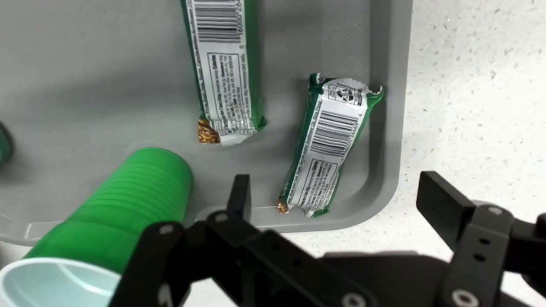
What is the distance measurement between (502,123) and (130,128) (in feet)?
0.92

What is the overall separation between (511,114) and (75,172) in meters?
0.36

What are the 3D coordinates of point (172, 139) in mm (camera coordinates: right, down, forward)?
(-83, -9, 252)

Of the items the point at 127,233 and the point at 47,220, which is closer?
the point at 127,233

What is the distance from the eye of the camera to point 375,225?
29.9 cm

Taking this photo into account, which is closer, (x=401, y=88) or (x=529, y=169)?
(x=401, y=88)

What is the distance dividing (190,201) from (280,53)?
0.16 metres

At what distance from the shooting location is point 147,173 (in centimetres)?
22.8

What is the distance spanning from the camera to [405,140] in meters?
0.24

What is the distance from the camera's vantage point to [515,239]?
105 millimetres

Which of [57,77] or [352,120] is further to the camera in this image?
[57,77]

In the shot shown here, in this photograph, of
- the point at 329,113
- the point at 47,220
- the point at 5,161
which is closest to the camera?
the point at 329,113

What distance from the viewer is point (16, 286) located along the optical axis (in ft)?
0.57

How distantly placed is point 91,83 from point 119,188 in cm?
8.2

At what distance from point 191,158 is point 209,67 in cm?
9.8

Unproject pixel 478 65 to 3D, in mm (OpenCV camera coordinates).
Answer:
(133, -55, 205)

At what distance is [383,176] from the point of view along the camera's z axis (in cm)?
24.1

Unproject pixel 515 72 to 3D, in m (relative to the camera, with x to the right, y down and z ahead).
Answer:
(0.158, -0.051, 0.206)

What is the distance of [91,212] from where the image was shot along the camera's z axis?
0.19 metres

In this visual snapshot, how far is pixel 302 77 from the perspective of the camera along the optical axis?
214mm

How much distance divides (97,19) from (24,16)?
0.161 ft

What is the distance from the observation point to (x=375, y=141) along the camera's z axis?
23.5cm

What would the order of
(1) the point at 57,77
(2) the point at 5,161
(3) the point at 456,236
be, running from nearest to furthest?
1. (3) the point at 456,236
2. (1) the point at 57,77
3. (2) the point at 5,161
